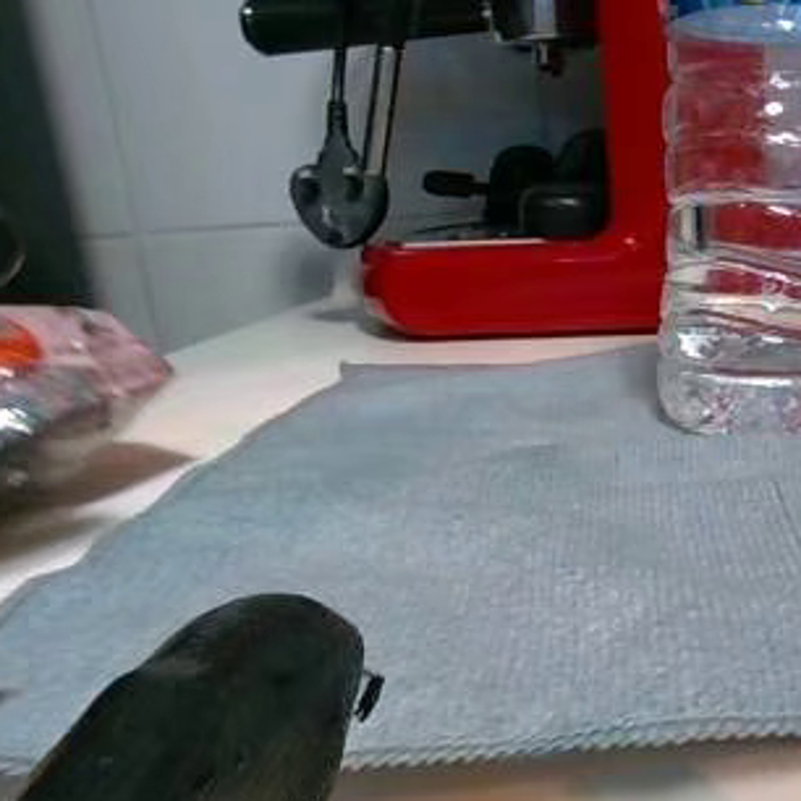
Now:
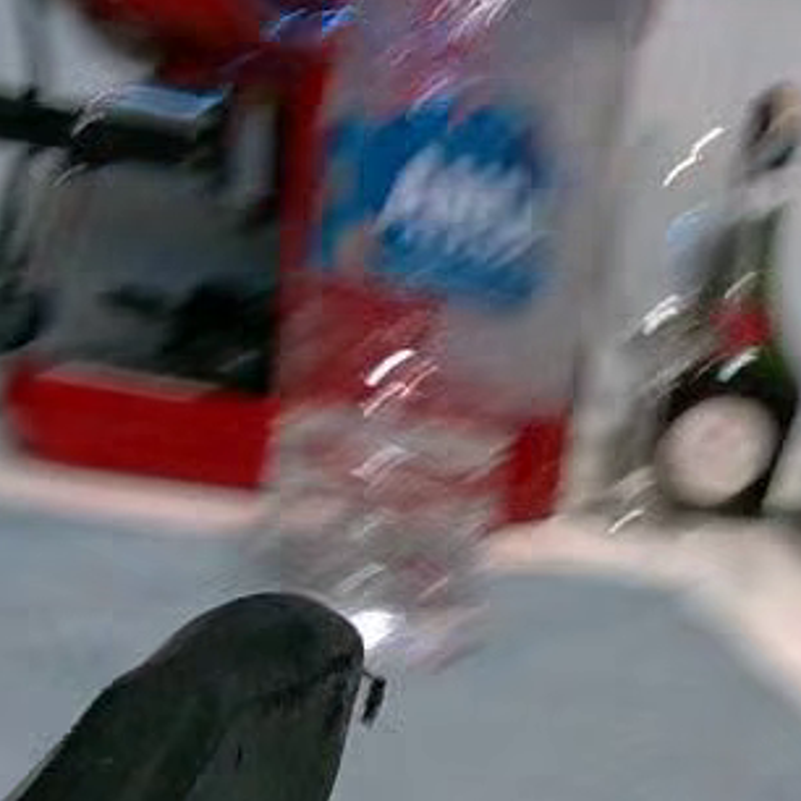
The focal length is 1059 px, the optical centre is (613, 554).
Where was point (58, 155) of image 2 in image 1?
[365, 50]
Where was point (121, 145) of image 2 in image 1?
[423, 13]
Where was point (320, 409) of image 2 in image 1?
[704, 180]
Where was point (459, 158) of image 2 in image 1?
out of view
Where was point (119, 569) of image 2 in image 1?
[519, 400]
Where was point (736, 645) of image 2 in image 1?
out of view
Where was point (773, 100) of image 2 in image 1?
out of view
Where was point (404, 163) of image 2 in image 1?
out of view
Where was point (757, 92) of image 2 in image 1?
out of view
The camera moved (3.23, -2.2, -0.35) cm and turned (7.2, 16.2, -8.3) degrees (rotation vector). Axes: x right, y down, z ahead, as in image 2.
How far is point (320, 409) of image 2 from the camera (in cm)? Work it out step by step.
Match in image 1: (704, 180)
Lens distortion: small
Without the rotation = (704, 180) rotated by (-7.2, -16.2, 8.3) degrees = (447, 317)
Parallax in x = 447 - 320 = 127 px
Pixels from centre = 447 - 613 = -166 px
Depth = (focal length × move right - pixels from centre × move ahead) / parallax = (1059 × 3.23 - (-166) × (-0.35)) / 127 = (3420.57 - 58.1) / 127 = 3362.47 / 127 = 26.5 cm
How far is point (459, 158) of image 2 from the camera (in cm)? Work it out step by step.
Match in image 1: out of view, so can't triangulate
Depth by eye ≈ 24.4 cm
